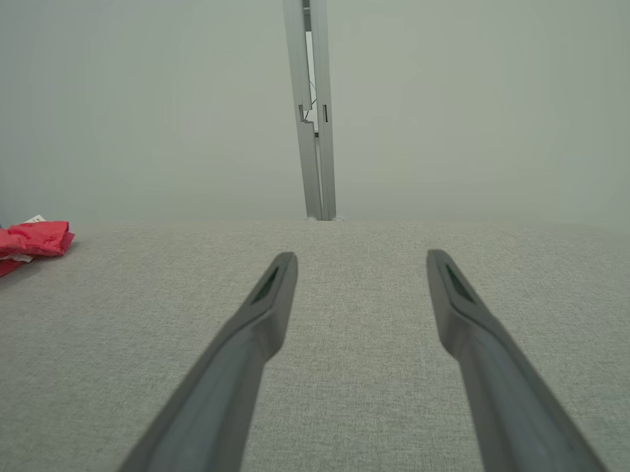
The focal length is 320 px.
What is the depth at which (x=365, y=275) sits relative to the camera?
0.341 meters

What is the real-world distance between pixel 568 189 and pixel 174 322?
0.790 m

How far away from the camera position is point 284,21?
0.632 meters

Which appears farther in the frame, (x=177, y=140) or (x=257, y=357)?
(x=177, y=140)

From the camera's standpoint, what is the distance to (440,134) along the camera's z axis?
2.177 feet

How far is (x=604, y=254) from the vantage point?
13.93 inches

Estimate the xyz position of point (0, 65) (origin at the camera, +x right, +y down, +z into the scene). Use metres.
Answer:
(-0.734, -0.400, 0.785)

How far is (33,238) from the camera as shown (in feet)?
1.392

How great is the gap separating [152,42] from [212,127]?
201 millimetres

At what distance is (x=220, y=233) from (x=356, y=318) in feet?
0.856

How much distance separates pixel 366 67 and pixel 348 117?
102mm

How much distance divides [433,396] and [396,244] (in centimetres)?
21.3

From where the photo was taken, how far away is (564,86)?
572 mm

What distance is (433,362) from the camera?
0.783 feet

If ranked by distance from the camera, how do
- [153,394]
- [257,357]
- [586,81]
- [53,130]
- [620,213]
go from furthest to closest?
[53,130] → [620,213] → [586,81] → [153,394] → [257,357]

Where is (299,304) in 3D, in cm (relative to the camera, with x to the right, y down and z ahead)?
(-1.4, 6.5, 30.7)

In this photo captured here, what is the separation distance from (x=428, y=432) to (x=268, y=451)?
0.101 metres

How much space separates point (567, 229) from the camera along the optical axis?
0.423 metres

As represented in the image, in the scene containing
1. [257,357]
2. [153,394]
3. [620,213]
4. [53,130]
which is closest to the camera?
[257,357]

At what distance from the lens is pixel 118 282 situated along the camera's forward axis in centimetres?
37.0

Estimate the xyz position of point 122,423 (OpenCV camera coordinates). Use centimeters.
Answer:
(-12.9, 12.6, 22.6)

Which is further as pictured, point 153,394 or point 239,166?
point 239,166

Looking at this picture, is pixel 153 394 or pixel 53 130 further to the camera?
pixel 53 130
